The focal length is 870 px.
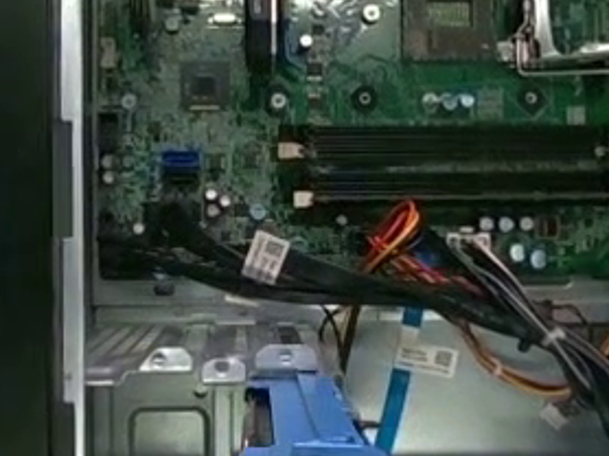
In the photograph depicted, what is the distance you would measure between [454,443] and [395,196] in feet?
0.405

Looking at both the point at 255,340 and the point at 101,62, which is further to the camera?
the point at 101,62

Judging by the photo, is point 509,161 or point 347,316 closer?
point 347,316

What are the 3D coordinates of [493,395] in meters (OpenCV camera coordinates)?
(0.088, 0.078, 0.412)

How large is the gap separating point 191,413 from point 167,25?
177 millimetres

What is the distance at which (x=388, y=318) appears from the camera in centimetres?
40.8

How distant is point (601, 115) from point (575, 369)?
0.130 meters

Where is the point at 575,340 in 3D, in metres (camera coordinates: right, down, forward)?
(0.103, 0.043, 0.338)

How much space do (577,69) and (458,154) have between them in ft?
0.225

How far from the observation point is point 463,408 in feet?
1.351

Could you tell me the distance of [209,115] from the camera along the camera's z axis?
38.7 centimetres

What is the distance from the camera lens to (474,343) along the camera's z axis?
37.4 cm

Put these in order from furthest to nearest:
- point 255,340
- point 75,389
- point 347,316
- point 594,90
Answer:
1. point 594,90
2. point 347,316
3. point 255,340
4. point 75,389

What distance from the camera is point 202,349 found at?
10.86 inches

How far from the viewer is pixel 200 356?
0.263 metres

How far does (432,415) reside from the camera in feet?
1.348

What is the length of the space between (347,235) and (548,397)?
0.408 feet

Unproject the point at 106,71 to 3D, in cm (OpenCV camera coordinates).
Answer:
(-8.8, -7.0, 38.2)

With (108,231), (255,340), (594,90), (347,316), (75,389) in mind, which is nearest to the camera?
(75,389)

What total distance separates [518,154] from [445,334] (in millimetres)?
90

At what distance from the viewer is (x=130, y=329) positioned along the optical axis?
1.201ft

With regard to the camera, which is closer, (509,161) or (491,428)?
(509,161)

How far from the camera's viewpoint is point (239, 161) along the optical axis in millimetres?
387
